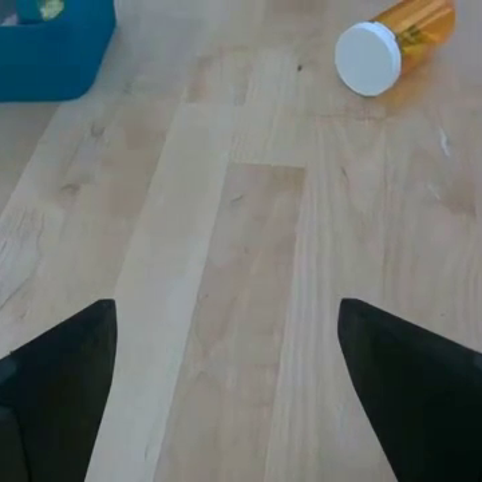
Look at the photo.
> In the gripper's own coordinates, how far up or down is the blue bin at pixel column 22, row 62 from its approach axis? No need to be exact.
up 7cm
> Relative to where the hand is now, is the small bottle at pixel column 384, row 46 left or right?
right
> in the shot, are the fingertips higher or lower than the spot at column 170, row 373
higher
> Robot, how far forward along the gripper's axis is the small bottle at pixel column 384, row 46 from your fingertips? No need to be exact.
18cm
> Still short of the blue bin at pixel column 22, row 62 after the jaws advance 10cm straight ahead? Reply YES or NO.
YES
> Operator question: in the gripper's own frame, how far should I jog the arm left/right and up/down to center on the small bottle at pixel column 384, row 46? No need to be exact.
right 10cm, up 8cm
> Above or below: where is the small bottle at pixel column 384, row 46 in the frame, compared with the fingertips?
above
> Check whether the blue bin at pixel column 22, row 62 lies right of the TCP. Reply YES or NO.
NO
